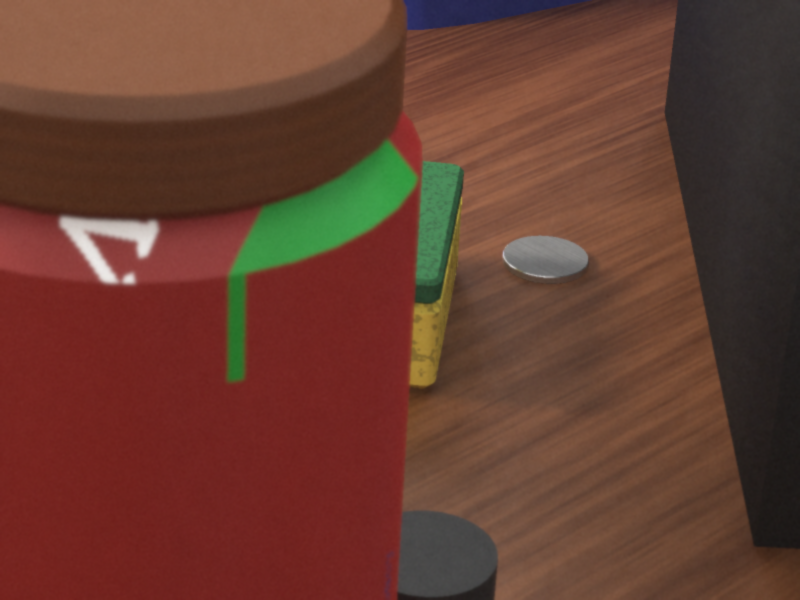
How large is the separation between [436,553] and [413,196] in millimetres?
118

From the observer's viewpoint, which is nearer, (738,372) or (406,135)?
(406,135)

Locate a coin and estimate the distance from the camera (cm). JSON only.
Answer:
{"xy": [545, 259], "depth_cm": 50.6}

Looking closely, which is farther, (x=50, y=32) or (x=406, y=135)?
(x=406, y=135)

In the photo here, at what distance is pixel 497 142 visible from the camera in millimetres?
565

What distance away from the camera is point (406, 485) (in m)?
0.43

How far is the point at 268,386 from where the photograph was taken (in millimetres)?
243

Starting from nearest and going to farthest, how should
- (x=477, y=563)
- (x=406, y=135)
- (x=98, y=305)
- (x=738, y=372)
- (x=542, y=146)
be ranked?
(x=98, y=305)
(x=406, y=135)
(x=477, y=563)
(x=738, y=372)
(x=542, y=146)

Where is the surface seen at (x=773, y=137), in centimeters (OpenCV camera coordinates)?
(7.3, -3.2, 41.5)

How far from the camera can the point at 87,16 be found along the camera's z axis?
0.24m

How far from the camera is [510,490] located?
1.398 feet

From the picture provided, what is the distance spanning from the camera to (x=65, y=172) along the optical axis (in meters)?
0.23

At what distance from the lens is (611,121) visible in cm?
58.0

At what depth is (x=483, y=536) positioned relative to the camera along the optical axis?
0.36m

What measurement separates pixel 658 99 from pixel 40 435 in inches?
14.86

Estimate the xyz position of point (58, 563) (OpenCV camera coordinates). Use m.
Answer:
(-0.040, 0.031, 0.250)

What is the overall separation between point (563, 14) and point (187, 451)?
422mm

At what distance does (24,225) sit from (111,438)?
0.03 m
